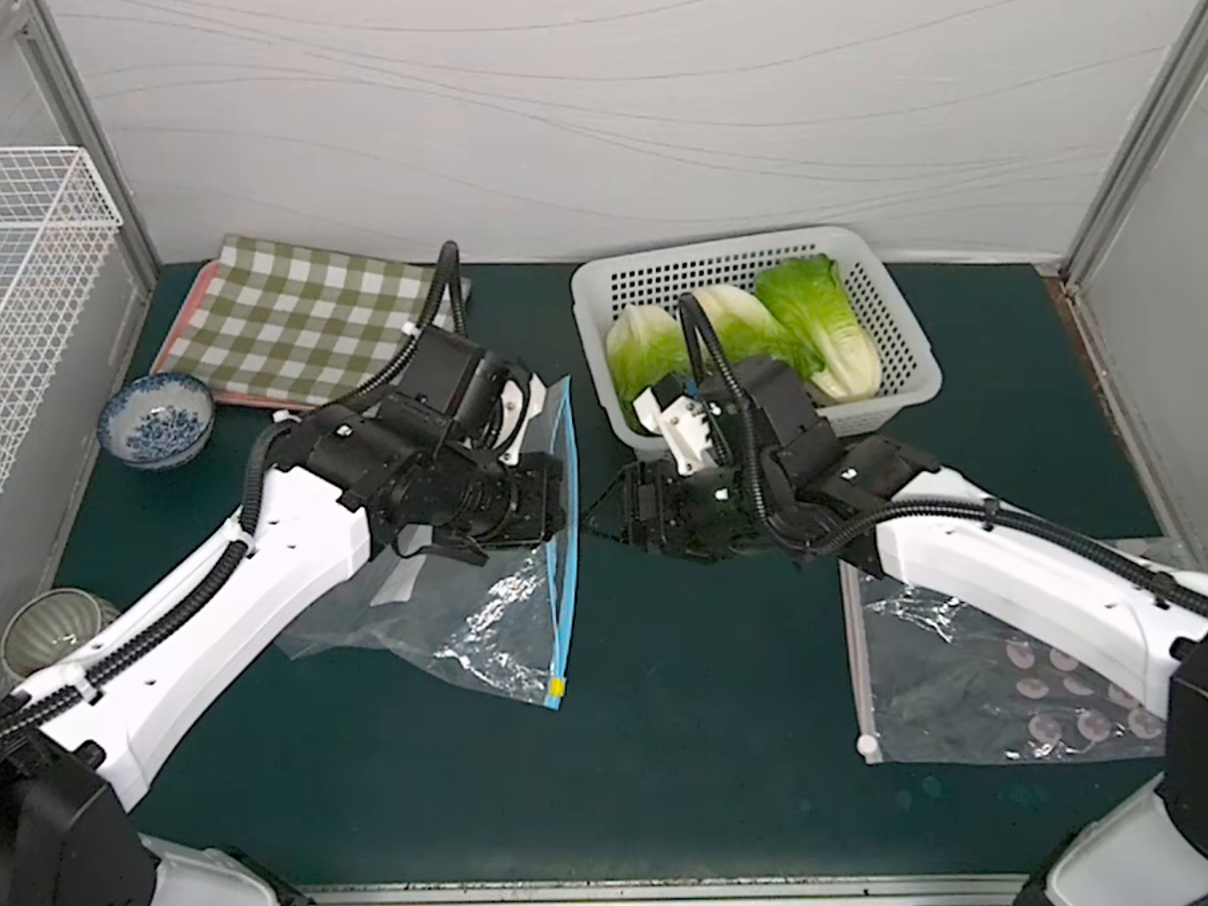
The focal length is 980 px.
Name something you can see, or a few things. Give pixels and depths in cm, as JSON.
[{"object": "blue white porcelain bowl", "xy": [159, 420], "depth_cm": 107.1}, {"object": "green checkered cloth", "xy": [280, 323], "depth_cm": 117.6}]
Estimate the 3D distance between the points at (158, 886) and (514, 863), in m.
0.41
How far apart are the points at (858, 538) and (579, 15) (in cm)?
64.1
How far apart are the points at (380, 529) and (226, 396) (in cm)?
61.5
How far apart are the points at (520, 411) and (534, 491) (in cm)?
7.1
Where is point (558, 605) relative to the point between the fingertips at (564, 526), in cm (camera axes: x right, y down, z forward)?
-0.5, 5.9, -2.1
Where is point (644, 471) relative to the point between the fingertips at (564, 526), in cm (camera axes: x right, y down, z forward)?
6.1, -5.1, -5.9
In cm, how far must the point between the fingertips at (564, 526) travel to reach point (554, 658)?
10.3
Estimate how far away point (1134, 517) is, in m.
1.02
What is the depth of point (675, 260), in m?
1.12
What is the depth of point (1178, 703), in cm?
44.8
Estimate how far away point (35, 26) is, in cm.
96.6
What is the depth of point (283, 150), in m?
1.13
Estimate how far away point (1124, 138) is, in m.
1.12
